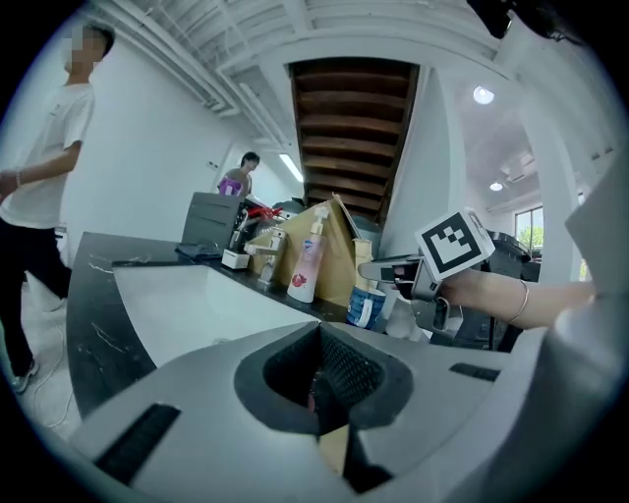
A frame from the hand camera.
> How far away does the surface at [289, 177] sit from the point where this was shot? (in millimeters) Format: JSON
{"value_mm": 3823}
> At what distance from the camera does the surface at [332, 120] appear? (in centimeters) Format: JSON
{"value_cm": 140.0}
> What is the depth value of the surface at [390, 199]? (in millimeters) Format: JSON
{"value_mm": 2208}
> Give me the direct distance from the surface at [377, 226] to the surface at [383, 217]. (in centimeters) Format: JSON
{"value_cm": 98.9}
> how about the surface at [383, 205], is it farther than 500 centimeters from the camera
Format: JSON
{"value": false}
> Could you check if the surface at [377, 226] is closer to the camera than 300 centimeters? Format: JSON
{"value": true}
